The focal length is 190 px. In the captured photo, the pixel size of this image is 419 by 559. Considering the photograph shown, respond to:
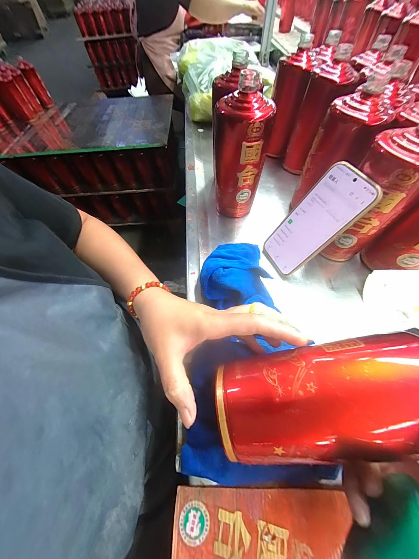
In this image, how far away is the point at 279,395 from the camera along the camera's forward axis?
14.4cm

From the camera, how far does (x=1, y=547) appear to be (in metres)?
0.106

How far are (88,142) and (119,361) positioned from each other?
1.066m

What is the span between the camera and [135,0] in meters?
1.037

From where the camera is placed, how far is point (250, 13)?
787mm

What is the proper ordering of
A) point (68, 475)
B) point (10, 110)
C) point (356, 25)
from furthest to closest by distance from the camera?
point (10, 110), point (356, 25), point (68, 475)

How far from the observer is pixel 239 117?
9.81 inches

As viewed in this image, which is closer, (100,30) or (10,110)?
(10,110)

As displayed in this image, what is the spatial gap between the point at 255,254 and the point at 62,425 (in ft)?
0.992

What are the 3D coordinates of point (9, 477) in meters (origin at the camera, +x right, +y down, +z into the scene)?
(-0.120, 0.118, 0.116)

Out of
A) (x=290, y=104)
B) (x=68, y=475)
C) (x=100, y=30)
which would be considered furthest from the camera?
(x=100, y=30)

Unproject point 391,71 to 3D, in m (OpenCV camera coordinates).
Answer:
(0.273, -0.311, 0.290)

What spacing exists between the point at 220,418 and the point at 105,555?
6.10 inches

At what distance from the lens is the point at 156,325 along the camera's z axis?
0.606ft

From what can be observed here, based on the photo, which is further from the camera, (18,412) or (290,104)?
(290,104)

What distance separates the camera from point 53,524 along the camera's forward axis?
0.131m

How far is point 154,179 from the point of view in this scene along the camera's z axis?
106.1 cm

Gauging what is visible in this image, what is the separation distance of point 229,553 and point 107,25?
108.13 inches

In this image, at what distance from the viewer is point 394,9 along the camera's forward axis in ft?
1.705

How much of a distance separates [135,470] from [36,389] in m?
0.132

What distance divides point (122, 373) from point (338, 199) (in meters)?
0.322

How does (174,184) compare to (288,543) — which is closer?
(288,543)

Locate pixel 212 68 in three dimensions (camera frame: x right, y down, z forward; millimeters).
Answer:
(8, -542, 498)
